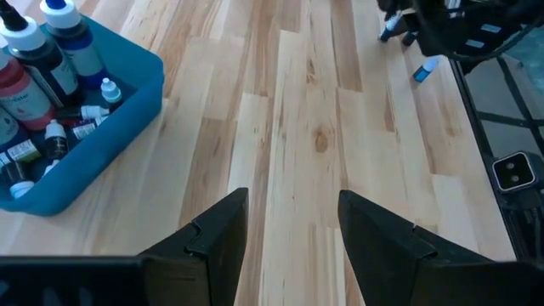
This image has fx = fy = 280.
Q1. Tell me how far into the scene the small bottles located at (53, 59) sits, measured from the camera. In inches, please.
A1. 10.2 inches

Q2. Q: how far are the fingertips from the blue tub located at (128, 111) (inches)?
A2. 9.0 inches

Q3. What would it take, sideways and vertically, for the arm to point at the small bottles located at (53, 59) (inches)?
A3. Left: 8.7 inches, up: 2.1 inches

